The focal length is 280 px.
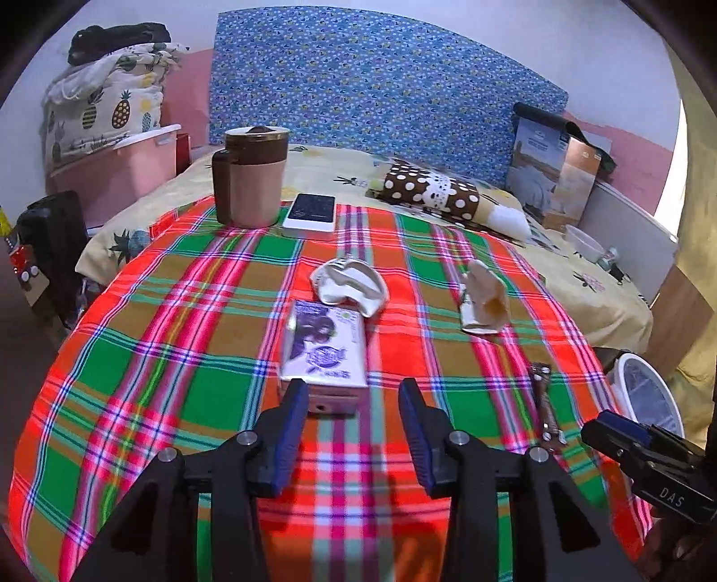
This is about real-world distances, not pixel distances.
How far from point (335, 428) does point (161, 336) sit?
0.156 meters

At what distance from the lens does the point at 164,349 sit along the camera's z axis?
0.583 feet

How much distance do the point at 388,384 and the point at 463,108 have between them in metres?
1.460

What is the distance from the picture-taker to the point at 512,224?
0.688 meters

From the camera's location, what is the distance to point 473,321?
0.261 metres

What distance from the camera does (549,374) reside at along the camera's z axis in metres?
0.215

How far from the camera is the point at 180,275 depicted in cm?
24.2

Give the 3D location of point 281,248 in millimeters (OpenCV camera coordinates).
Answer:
(-86, -77, 305)

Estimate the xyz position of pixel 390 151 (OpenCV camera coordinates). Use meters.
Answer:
(0.172, -0.813, 1.204)

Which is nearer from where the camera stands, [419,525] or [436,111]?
[419,525]

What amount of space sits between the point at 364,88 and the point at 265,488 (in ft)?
4.716

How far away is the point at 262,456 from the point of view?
2.77 inches

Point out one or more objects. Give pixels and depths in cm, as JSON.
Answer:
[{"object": "carton", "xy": [323, 353], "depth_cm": 16.4}, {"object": "crumpled wrapper", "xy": [351, 284], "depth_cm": 19.6}, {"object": "paper cup", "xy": [484, 300], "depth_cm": 25.2}, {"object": "plaid cloth", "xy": [179, 357], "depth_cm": 17.7}, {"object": "mug", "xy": [250, 176], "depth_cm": 29.1}, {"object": "brown sachet", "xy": [547, 402], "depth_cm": 19.5}]

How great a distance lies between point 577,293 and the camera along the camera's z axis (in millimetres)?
591

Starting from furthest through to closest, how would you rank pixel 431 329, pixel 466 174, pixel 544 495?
pixel 466 174 → pixel 431 329 → pixel 544 495

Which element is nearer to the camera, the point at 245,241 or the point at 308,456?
the point at 308,456

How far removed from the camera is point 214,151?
3.342ft

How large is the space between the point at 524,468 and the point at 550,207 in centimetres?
135.3
